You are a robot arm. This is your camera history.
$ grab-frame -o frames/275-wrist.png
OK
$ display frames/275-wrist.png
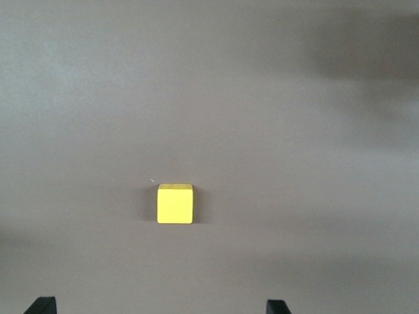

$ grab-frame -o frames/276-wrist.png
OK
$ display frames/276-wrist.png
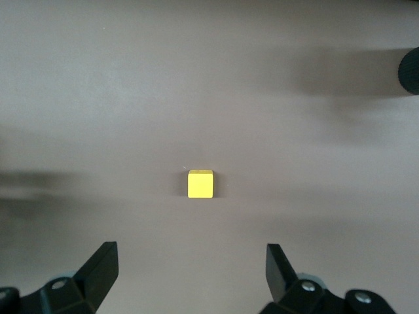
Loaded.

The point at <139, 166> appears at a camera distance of 21.9 inches.
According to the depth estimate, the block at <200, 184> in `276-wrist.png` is 19.9 inches from the camera.
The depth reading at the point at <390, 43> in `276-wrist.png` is 20.2 inches.
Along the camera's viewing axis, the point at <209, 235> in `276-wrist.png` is 22.5 inches out.
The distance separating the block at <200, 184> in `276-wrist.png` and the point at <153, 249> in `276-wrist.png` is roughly 8.2 inches.
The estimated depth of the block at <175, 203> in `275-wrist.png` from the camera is 19.6 inches.
